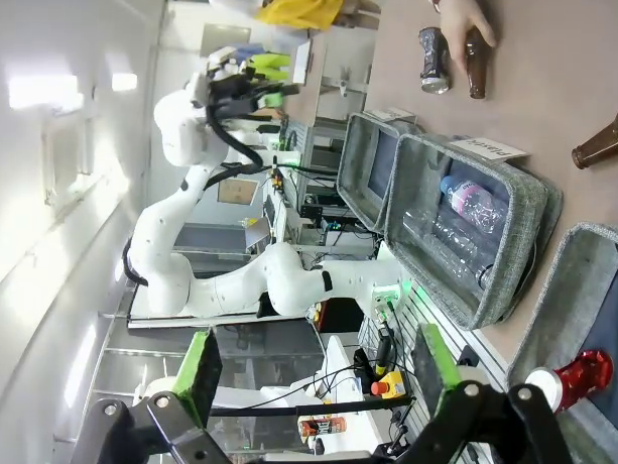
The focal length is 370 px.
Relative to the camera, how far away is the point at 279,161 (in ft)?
8.015

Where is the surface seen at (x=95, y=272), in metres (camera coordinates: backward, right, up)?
(-3.214, -2.130, -0.398)

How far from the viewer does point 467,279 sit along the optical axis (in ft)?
1.797

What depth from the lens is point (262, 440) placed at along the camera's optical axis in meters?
2.814

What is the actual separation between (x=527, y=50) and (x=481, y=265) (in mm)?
341

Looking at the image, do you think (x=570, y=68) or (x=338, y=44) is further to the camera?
(x=338, y=44)

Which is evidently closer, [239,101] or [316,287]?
[239,101]

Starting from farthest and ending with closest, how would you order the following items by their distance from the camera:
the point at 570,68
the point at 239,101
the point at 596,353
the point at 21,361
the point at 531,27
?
the point at 21,361
the point at 239,101
the point at 531,27
the point at 570,68
the point at 596,353

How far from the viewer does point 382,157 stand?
91.2 cm

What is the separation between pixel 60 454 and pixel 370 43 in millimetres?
3716

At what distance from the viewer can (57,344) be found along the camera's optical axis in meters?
2.291

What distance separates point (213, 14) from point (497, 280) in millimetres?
5466

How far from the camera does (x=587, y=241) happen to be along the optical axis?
1.023 ft

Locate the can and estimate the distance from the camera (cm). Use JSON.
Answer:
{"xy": [579, 375], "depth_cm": 27.7}

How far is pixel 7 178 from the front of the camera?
171.1 cm

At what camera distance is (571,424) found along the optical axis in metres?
0.304

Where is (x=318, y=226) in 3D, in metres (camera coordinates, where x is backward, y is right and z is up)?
(-2.619, 0.065, 0.040)

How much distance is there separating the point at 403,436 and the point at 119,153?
4.211m

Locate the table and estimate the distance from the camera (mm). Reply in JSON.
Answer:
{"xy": [359, 430], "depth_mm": 1021}
